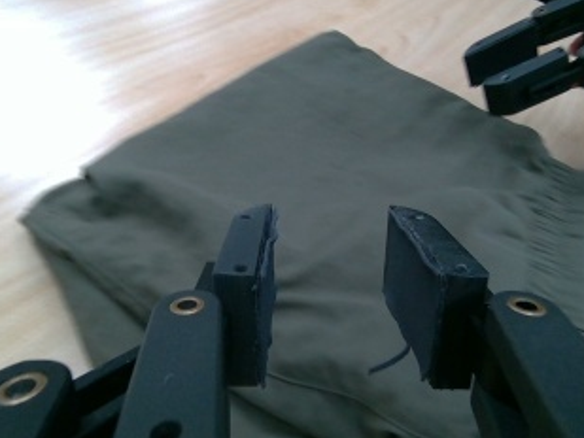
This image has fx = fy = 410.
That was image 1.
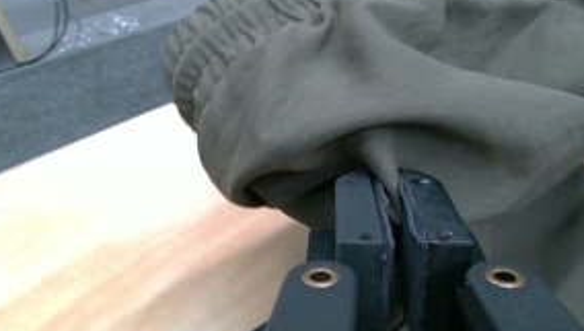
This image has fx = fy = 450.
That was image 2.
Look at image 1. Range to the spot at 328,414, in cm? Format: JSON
{"result_cm": 16.6}
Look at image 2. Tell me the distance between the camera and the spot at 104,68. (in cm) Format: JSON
{"result_cm": 135.8}
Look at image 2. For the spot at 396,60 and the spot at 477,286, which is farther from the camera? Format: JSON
{"result": "spot at 396,60"}
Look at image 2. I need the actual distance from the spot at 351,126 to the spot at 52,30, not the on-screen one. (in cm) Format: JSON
{"result_cm": 160.1}
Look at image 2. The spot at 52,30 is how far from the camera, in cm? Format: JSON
{"result_cm": 147.0}
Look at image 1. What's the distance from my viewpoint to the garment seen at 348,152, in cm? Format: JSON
{"result_cm": 25.9}
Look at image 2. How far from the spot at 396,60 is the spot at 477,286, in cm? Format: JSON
{"result_cm": 7.4}
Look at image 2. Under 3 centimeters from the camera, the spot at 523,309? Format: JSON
{"result": false}
